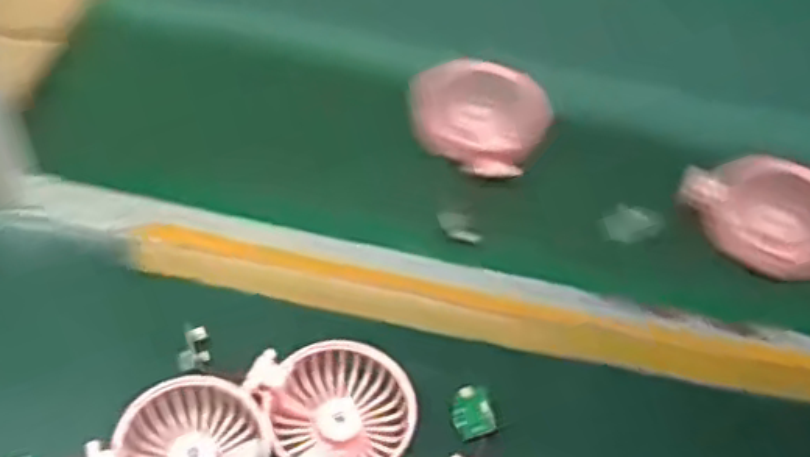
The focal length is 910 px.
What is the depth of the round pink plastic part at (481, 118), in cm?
67.0
